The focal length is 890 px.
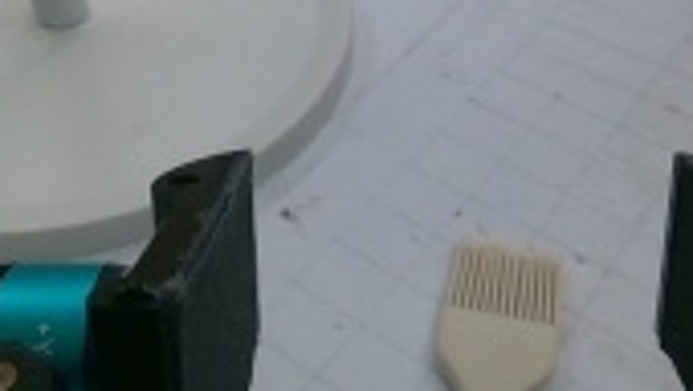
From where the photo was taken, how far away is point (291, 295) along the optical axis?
0.819 ft

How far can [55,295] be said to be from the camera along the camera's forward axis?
82 millimetres

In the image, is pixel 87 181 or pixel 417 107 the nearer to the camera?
pixel 87 181

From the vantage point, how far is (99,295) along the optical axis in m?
0.077

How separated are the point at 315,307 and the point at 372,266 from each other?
22mm

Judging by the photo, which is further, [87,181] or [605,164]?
[605,164]

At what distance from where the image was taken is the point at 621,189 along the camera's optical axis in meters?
0.279

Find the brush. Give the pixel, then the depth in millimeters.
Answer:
[483, 384], 225 millimeters

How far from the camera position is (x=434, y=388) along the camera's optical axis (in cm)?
23.0

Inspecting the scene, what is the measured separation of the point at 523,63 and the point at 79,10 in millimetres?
159

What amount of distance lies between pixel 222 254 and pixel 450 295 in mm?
160

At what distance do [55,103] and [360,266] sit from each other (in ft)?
0.374

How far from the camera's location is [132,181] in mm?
265

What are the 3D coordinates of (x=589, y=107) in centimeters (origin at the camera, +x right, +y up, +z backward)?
(8.4, 3.0, -30.4)

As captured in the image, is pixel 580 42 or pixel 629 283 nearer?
pixel 629 283

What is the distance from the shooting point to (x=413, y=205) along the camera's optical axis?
0.895 ft

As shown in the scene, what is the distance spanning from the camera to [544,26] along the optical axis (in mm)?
335

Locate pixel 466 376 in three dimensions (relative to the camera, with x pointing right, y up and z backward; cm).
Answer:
(3.1, -4.6, -22.6)
